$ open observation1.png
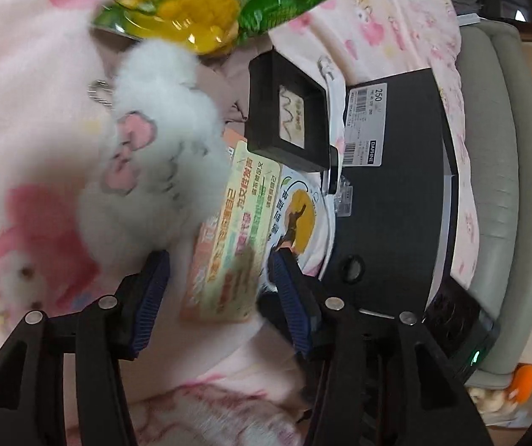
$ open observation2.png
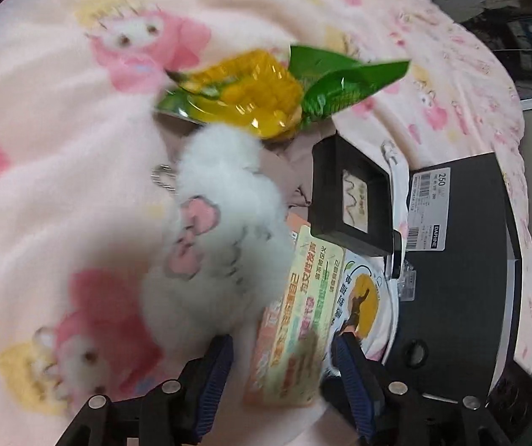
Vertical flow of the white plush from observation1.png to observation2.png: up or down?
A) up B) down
B
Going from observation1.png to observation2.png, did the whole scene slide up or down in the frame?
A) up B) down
B
